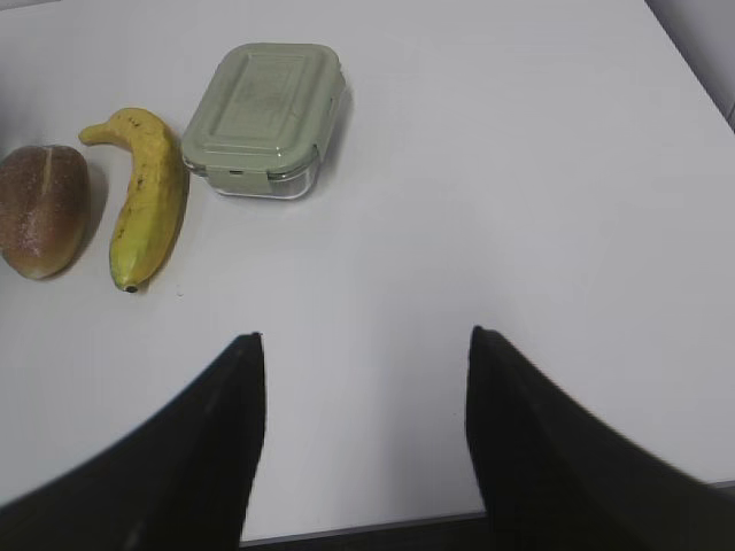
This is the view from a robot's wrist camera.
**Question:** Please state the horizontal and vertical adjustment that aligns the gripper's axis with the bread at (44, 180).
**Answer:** Left by 22.5 cm; down by 4.8 cm.

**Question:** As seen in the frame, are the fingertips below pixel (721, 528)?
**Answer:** No.

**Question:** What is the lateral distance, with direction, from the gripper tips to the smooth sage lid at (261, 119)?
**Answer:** Left by 7.1 cm.

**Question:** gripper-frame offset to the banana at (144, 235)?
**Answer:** Left by 15.2 cm; down by 8.2 cm; forward by 27.7 cm.

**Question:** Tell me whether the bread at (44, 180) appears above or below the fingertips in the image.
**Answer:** Above.

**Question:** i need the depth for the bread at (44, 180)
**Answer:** 40.9 cm.

